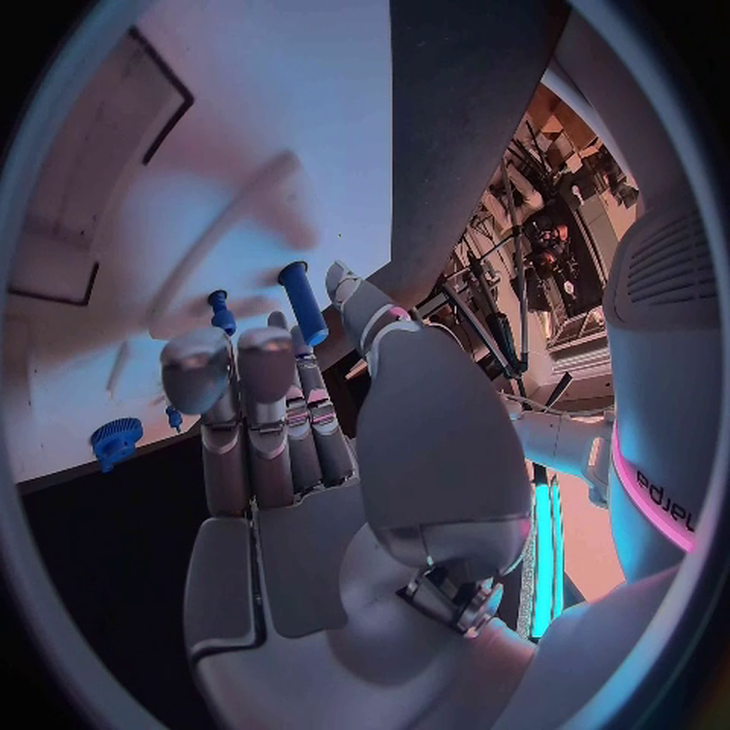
1. What's the z-distance of the spot at pixel (420, 178) from the camera (cm)?
13
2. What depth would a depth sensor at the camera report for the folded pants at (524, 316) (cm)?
folded pants not found
